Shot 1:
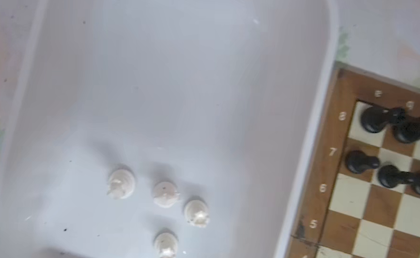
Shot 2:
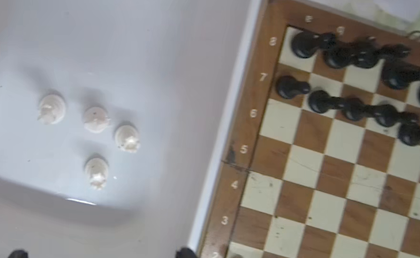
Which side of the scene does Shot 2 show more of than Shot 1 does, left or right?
right

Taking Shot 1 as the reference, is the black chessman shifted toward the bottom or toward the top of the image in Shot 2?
toward the top

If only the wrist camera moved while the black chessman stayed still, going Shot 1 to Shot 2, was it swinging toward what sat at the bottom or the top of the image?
the bottom

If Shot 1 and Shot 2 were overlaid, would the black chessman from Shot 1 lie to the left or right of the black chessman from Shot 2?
right

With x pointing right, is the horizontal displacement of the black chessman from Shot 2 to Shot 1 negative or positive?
positive

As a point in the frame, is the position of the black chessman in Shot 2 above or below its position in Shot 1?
above

